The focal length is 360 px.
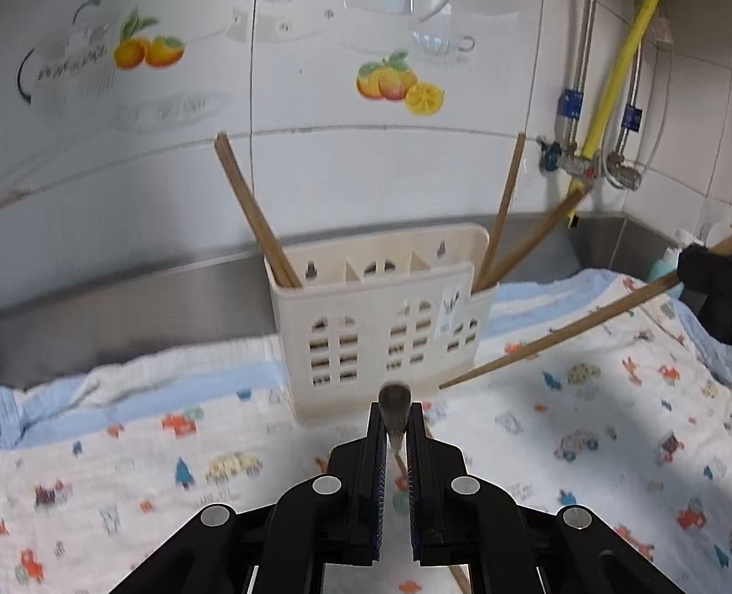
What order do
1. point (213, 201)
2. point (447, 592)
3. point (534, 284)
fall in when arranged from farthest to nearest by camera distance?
1. point (534, 284)
2. point (213, 201)
3. point (447, 592)

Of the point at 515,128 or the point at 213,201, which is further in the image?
the point at 515,128

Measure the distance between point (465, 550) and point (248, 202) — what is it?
0.772ft

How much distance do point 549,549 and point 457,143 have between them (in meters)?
0.41

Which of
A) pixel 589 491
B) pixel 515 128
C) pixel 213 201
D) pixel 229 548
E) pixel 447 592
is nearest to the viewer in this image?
pixel 229 548

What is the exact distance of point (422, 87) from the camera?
33.1cm

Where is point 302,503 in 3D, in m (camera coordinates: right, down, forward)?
(-0.015, 0.046, 0.071)

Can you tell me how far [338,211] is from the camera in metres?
0.38

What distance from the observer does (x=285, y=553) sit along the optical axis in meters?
0.06

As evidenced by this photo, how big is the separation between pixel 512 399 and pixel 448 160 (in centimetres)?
27.3

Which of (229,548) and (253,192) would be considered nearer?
(229,548)

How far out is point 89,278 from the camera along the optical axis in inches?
11.56

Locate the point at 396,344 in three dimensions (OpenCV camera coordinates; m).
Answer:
(0.024, 0.038, 0.287)

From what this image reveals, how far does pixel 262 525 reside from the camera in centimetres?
7.1

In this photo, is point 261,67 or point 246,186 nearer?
point 246,186

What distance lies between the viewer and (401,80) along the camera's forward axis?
319 millimetres

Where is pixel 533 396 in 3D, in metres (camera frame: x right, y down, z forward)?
(0.173, 0.102, 0.337)

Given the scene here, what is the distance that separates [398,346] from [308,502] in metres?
0.22

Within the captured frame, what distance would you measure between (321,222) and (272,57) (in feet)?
0.59

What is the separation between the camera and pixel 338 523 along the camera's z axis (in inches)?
2.71

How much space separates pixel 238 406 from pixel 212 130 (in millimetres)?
255

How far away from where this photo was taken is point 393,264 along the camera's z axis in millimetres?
320

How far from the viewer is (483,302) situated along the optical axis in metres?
0.31
